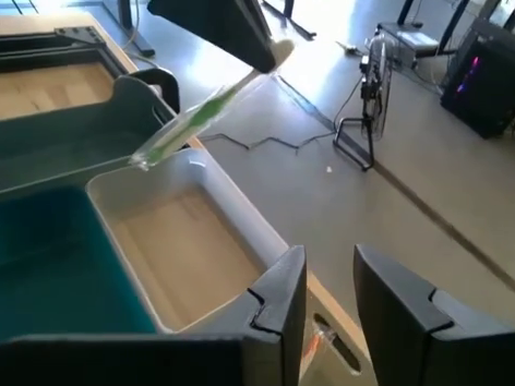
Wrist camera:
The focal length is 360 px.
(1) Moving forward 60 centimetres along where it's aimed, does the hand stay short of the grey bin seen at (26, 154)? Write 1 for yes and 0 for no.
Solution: 0
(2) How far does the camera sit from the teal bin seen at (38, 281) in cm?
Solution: 32.2 centimetres
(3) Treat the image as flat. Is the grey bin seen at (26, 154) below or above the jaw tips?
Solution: above
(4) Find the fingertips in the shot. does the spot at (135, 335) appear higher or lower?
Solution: lower
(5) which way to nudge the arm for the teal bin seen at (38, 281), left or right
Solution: left
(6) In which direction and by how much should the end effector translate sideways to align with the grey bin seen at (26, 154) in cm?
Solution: left: 33.0 centimetres
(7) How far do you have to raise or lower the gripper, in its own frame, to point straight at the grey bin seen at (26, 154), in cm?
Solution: down: 4.2 centimetres
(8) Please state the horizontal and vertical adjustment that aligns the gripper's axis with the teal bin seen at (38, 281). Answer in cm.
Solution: left: 25.2 centimetres, down: 13.2 centimetres
